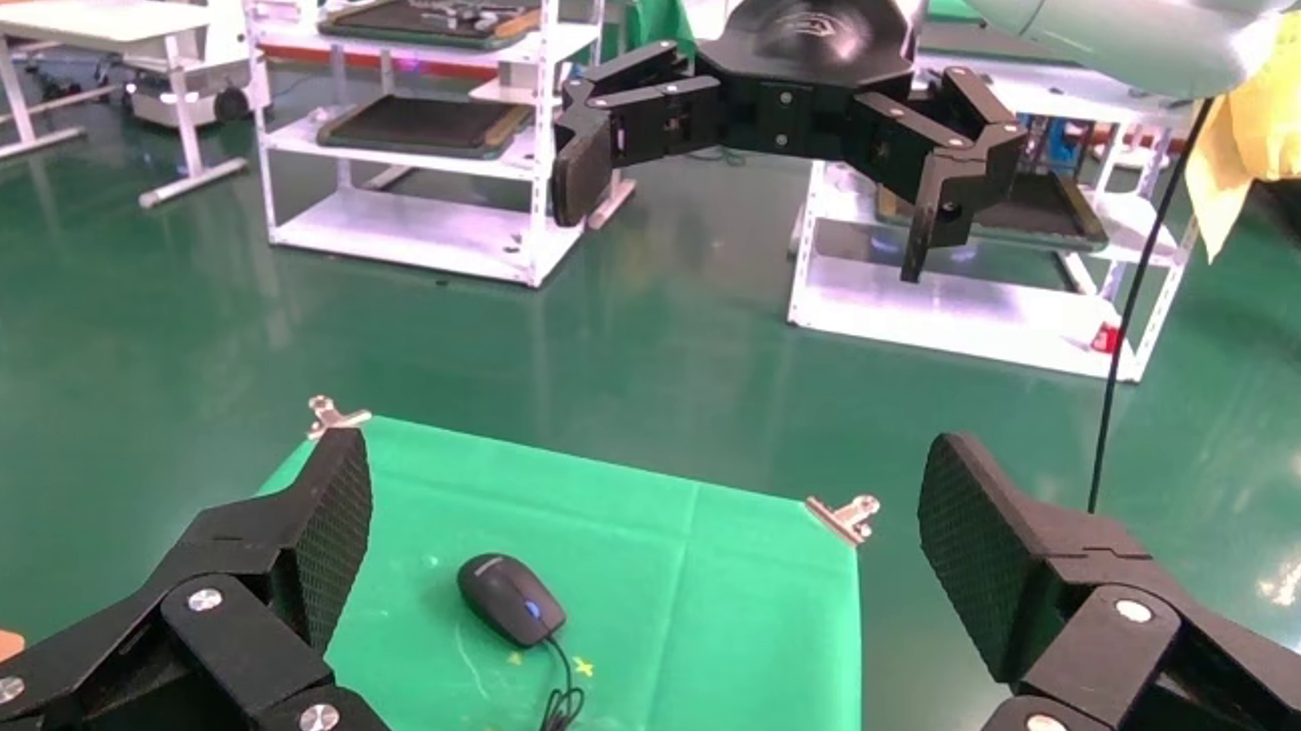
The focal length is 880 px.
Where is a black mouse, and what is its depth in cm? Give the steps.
Position in the image: (504, 593)
Edges: (472, 560), (547, 635)
Size in pixels = √((547 - 472)² + (635 - 560)²) = 106 px
Actual size ≈ 8.7 cm
Distance = focal length · actual size / size in pixels = 880 · 8.7 / 106 = 72.2 cm
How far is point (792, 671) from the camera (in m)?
0.681
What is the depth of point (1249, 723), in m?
0.094
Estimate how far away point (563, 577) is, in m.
0.752
